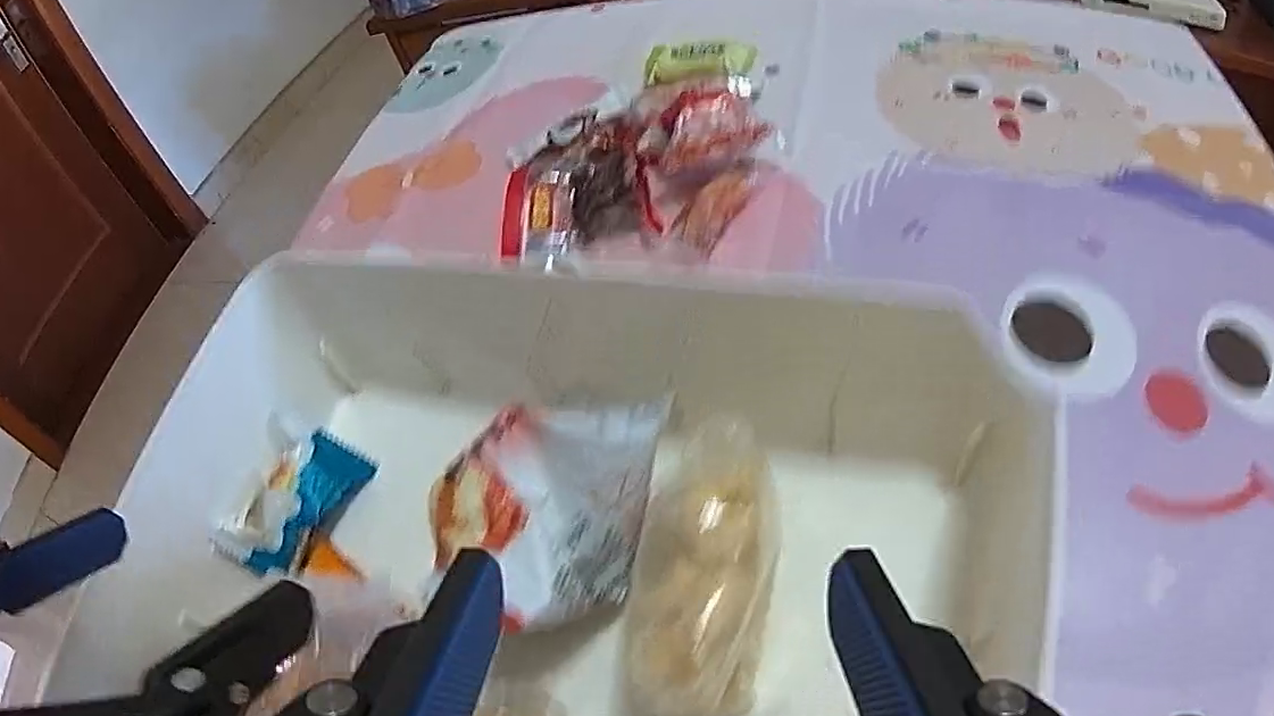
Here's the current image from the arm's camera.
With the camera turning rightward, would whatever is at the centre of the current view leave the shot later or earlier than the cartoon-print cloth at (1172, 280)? Earlier
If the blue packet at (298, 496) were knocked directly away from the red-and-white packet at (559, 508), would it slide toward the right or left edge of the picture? Left
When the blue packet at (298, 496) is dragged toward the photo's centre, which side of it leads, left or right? Right
